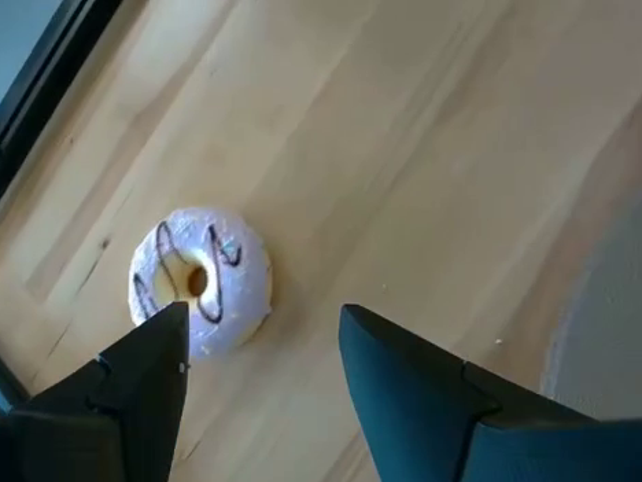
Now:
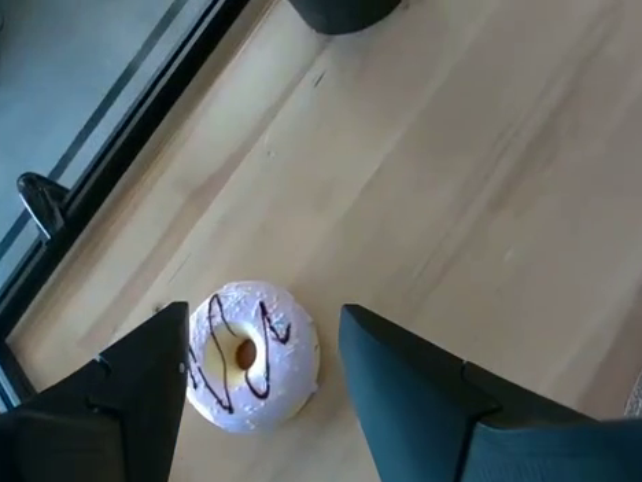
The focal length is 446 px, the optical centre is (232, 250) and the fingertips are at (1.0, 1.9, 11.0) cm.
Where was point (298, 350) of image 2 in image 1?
[250, 272]
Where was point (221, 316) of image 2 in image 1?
[170, 243]
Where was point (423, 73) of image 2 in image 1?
out of view
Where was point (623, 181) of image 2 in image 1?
[569, 85]
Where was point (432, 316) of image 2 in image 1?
[381, 232]
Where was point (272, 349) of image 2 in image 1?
[223, 273]
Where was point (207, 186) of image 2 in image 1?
[151, 109]
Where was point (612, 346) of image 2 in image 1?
[548, 257]
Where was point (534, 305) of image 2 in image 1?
[478, 216]
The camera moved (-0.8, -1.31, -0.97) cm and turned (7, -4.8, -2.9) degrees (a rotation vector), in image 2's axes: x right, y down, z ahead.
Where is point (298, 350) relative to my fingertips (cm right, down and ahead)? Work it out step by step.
In image 1: (250, 272)
Lens distortion: small
Without the rotation = (250, 272) rotated by (-7, 4.8, 2.9) degrees = (286, 329)
Parallax in y = 329 - 350 = -21 px
Pixels from centre = 329 - 250 = 79 px
Depth = (focal length * move down - pixels from centre * move ahead) / parallax = (446 * (-1.31) - 79 * (-0.97)) / (-21) = (-584.26 - (-76.63)) / (-21) = -507.63 / (-21) = 24.2 cm
Right of the camera = (x - centre x) * depth / focal length = (298 - 232) * 24.2 / 446 = 3.6 cm
Down from the camera = (y - centre y) * depth / focal length = (350 - 250) * 24.2 / 446 = 5.4 cm
Offset = (right, down, depth) - fingertips = (3.6, 5.4, 24.2) - (1.0, 1.9, 11.0) = (2.6, 3.5, 13.2) cm
If I closed now, would that point be between the fingertips? no
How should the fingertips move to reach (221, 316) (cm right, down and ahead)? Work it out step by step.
In image 1: (170, 243)
Lens distortion: small
Without the rotation = (170, 243) rotated by (-7, 4.8, 2.9) degrees = (207, 295)
Parallax in y = 295 - 316 = -21 px
Pixels from centre = 295 - 250 = 45 px
Depth = (focal length * move down - pixels from centre * move ahead) / parallax = (446 * (-1.31) - 45 * (-0.97)) / (-21) = (-584.26 - (-43.65)) / (-21) = -540.61 / (-21) = 25.7 cm
Right of the camera = (x - centre x) * depth / focal length = (221 - 232) * 25.7 / 446 = -0.6 cm
Down from the camera = (y - centre y) * depth / focal length = (316 - 250) * 25.7 / 446 = 3.8 cm
Offset = (right, down, depth) - fingertips = (-0.6, 3.8, 25.7) - (1.0, 1.9, 11.0) = (-1.6, 1.9, 14.7) cm
If I closed now, would that point be between the fingertips? no
